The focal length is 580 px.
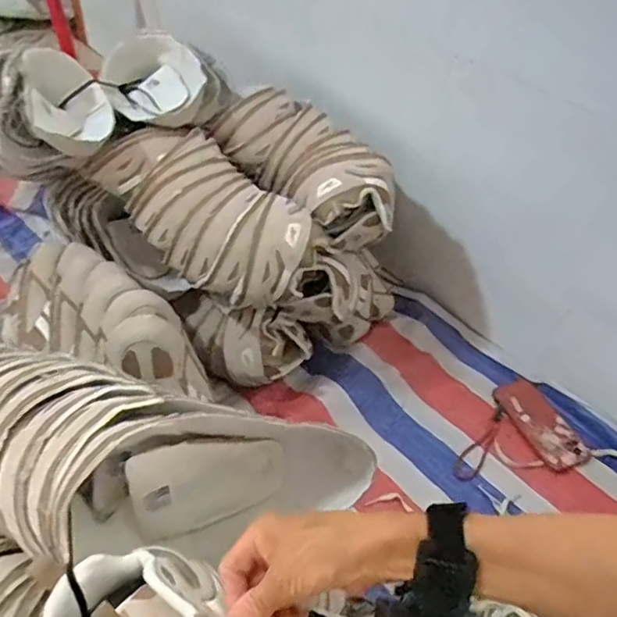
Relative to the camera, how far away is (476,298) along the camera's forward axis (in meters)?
1.001

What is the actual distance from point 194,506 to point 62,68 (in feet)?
2.315

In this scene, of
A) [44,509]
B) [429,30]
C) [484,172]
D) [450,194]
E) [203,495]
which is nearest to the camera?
[44,509]

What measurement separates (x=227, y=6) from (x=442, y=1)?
570mm

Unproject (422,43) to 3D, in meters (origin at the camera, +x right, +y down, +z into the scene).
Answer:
(0.150, -0.351, 0.765)

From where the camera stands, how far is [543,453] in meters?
0.859

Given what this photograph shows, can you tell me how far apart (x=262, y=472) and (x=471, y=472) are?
44.2 cm

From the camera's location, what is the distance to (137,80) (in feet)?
3.202

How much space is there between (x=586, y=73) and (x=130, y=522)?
577mm

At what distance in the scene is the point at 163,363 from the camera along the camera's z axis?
735 mm

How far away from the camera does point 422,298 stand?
1.060m

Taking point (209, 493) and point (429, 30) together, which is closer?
point (209, 493)

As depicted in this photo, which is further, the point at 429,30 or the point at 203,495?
the point at 429,30

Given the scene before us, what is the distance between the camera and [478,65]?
70.0cm

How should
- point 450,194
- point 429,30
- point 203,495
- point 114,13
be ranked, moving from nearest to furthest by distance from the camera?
point 203,495 < point 429,30 < point 450,194 < point 114,13

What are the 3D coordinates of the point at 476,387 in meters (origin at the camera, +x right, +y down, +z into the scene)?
(0.278, 0.131, 0.953)

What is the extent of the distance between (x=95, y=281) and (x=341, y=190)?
360 millimetres

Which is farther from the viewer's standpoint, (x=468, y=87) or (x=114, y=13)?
(x=114, y=13)

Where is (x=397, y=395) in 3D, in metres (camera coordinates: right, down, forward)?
(0.143, 0.140, 0.929)

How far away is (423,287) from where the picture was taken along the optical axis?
42.42 inches

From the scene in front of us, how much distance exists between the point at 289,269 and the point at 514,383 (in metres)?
0.439

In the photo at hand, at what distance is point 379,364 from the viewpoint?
3.142 feet

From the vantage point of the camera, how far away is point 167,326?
74.7 centimetres
